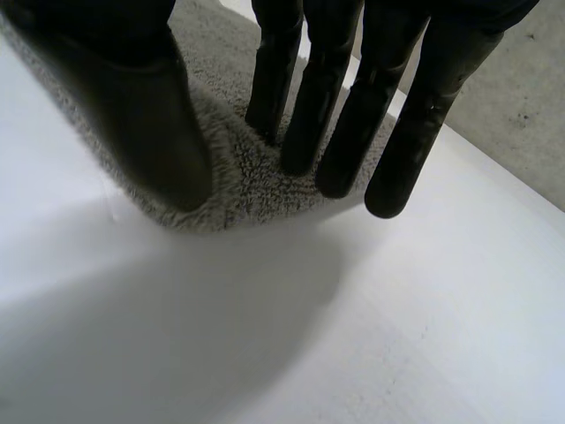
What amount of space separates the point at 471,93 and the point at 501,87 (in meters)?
0.043

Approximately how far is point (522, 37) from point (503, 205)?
0.884ft

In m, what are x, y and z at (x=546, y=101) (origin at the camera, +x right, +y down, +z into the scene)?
(0.406, -0.165, 0.525)

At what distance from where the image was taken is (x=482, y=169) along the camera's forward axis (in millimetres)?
526

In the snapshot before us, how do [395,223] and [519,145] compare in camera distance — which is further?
[519,145]

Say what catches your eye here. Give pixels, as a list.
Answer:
- towel (247,185)

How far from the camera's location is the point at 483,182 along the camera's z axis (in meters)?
0.495

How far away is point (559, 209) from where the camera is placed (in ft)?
1.767

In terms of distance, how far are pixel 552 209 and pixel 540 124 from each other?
0.134 meters

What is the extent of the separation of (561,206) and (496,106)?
0.614 feet

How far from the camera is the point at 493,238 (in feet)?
1.339

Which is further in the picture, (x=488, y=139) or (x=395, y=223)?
(x=488, y=139)

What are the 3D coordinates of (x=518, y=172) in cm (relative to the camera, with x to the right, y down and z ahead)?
(39.3, -6.0, 56.7)

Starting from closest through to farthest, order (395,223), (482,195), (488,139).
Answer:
(395,223) → (482,195) → (488,139)

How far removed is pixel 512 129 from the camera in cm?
55.8

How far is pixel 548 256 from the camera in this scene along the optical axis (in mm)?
428

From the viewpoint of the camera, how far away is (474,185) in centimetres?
47.7

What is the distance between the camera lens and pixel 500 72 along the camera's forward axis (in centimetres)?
55.1
